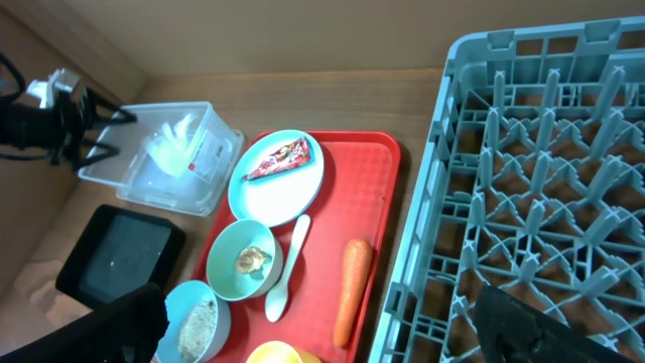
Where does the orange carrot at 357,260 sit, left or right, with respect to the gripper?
Right
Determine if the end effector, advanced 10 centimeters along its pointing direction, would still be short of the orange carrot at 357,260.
Yes
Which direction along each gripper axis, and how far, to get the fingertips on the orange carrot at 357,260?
Right: 4.5 centimeters, down: 18.8 centimeters and forward: 25.8 centimeters
